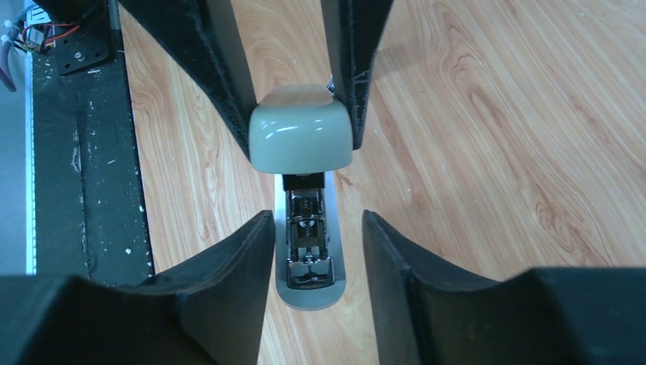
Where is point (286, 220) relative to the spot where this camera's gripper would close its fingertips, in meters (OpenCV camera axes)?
(-0.007, -0.003, -0.022)

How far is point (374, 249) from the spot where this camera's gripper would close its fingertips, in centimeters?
4.1

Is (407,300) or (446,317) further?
(407,300)

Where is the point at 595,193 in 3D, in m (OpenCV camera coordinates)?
(0.243, 0.011, 0.285)

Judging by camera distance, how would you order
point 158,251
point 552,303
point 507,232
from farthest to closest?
point 158,251 > point 507,232 > point 552,303

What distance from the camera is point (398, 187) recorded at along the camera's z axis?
310 mm

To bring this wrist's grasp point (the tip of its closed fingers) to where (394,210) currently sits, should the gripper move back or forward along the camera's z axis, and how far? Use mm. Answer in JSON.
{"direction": "forward", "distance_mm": 155}

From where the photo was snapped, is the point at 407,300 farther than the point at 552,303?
Yes

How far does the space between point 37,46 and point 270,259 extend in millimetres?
499

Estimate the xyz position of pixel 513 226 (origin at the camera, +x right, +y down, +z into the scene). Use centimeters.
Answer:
(17.1, 4.0, 28.5)

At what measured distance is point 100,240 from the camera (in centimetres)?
33.0

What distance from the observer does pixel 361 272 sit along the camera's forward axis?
29.1 centimetres

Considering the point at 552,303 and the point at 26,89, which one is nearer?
the point at 552,303

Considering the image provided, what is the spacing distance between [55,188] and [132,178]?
8.9 centimetres

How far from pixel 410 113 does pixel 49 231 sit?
395 mm

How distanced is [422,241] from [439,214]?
0.097 ft

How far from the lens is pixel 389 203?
30.7cm

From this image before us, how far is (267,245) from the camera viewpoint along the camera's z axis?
0.418 ft

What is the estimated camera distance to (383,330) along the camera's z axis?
10.4 centimetres

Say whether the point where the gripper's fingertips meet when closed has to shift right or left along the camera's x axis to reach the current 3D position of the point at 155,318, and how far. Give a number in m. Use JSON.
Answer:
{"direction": "left", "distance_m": 0.019}

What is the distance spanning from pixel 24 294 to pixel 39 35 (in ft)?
1.857

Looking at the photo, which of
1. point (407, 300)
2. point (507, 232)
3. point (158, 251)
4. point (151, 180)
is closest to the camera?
point (407, 300)

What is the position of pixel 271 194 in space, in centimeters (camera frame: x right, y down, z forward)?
(-4.8, 1.3, 32.6)

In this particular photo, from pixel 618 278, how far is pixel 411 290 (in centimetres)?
4.1

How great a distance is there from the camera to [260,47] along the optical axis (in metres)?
0.385

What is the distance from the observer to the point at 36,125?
38.7cm

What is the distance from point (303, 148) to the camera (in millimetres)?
84
